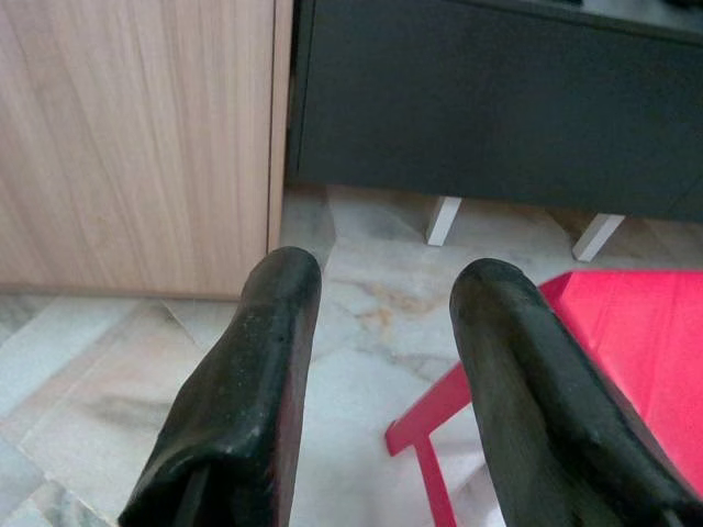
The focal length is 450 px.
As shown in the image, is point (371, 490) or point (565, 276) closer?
point (565, 276)

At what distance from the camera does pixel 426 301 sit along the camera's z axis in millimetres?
933

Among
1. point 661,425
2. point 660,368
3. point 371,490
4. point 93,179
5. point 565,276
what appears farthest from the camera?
point 371,490

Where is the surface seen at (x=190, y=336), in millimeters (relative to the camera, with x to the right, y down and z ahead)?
(-292, 135, 784)

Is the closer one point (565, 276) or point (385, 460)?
point (565, 276)

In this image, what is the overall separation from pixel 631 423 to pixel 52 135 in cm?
61.9

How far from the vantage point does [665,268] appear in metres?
1.162

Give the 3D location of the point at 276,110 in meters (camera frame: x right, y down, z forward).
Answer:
(-0.092, -0.171, 0.512)

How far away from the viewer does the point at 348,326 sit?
33.65 inches

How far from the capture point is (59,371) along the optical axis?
70.4 centimetres

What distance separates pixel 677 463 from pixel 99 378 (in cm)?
74.9

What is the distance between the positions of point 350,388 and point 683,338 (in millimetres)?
512

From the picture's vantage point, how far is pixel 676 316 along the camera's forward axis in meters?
0.390

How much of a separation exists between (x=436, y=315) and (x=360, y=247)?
0.229 meters

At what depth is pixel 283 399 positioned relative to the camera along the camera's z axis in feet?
0.198

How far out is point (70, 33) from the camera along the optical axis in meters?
0.435

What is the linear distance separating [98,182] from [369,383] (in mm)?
518

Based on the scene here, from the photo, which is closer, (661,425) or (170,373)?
(661,425)

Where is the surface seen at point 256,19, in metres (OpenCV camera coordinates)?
(-0.099, -0.236, 0.437)

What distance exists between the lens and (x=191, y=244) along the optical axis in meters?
0.659

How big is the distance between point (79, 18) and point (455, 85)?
0.482 metres

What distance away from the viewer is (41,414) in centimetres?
65.8

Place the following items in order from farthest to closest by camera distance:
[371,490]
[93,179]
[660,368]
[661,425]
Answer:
[371,490] → [93,179] → [660,368] → [661,425]
